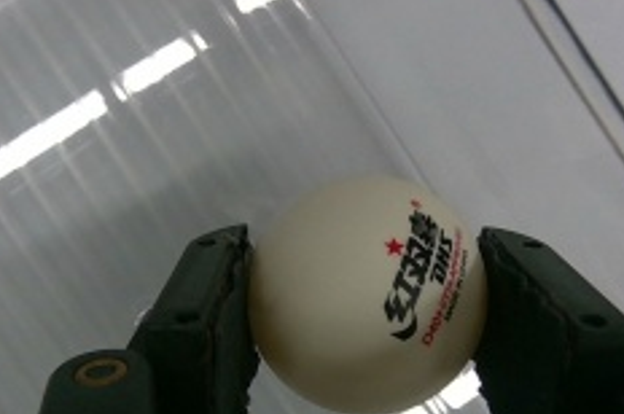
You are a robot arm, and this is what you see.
1. 7 cm: is the white table tennis ball wider than that? Yes or no?
No
2. How far does the white table tennis ball lie from the point of view of this shot? A rough figure will do.
About 8 cm
